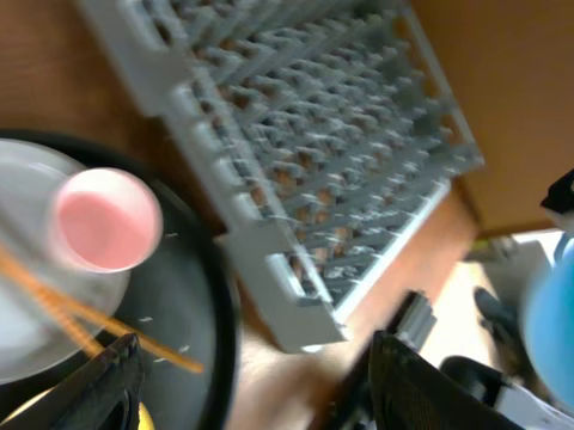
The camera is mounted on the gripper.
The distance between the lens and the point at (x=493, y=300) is 97.2 inches.
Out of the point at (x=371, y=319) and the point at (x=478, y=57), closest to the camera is the point at (x=371, y=319).
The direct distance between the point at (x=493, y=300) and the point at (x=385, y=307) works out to 87.2 inches.
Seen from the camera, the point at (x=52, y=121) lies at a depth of 13.8 inches.
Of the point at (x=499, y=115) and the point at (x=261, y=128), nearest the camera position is the point at (x=261, y=128).
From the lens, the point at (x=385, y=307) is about 23.4 inches away.
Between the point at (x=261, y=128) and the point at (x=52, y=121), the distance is 9.3 inches.
